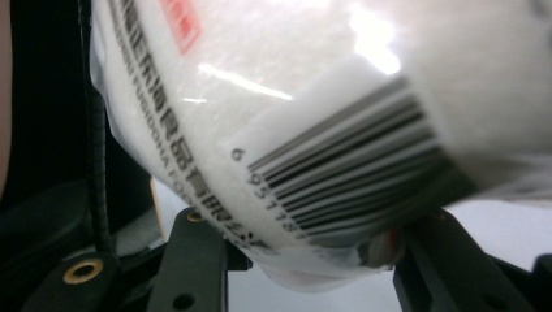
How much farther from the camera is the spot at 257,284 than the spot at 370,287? Looks like 0.032 m.
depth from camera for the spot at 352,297 About 0.176 m.
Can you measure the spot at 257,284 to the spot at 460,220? Straight line: 0.143 m.
